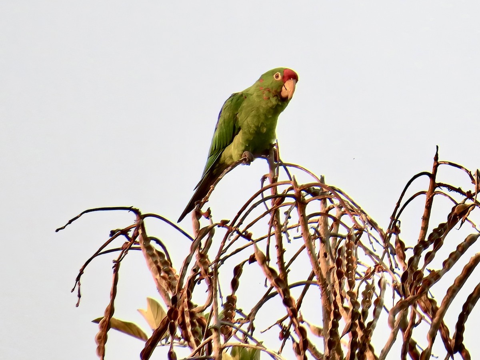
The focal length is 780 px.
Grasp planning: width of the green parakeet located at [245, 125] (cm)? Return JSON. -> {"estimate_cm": 9}
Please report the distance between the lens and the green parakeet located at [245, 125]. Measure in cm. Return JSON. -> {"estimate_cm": 116}
